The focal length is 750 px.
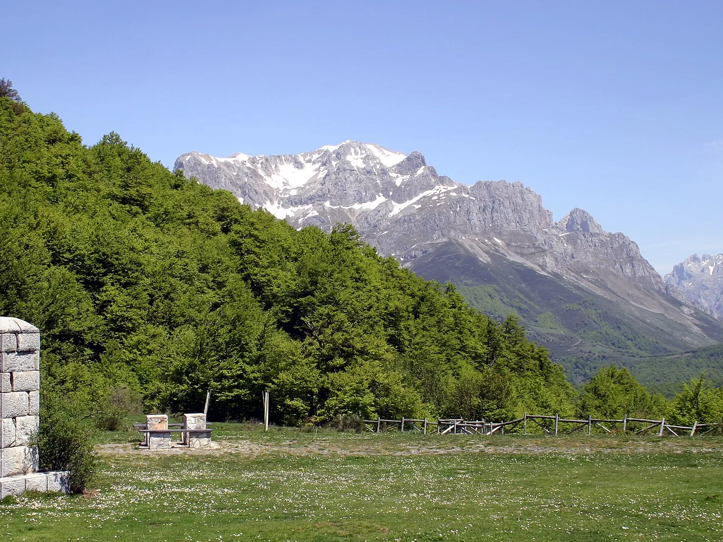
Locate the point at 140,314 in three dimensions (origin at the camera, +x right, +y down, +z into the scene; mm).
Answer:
(-23551, 4591, 78820)

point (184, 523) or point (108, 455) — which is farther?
point (108, 455)

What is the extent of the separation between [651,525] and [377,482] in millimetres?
11721

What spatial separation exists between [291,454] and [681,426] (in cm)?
2940

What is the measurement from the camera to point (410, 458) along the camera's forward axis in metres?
40.0

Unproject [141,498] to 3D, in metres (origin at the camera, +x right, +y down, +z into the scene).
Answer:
(-7.37, 7.62, 24.98)

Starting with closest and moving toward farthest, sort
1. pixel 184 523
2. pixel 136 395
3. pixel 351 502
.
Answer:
pixel 184 523 → pixel 351 502 → pixel 136 395

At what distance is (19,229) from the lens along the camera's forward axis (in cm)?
7212

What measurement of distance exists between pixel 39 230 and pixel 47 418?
5897 centimetres

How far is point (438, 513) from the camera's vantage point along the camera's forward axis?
24248 mm

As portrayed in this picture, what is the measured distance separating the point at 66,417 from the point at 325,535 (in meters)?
10.5

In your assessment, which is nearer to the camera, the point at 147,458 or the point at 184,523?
the point at 184,523

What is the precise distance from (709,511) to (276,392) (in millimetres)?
46081

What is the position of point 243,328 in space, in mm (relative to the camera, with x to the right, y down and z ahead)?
(-11186, 5389, 70242)

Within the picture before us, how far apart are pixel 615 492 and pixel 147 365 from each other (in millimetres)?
51976

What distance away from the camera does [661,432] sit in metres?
54.0

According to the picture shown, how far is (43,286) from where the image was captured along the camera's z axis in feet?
217

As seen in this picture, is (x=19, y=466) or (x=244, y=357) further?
(x=244, y=357)

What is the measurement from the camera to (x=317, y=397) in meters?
67.0

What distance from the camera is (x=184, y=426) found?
42.7m

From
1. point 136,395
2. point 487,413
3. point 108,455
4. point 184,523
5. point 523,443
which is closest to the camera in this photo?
point 184,523

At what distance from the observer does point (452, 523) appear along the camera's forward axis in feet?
74.2

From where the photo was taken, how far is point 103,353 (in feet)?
246
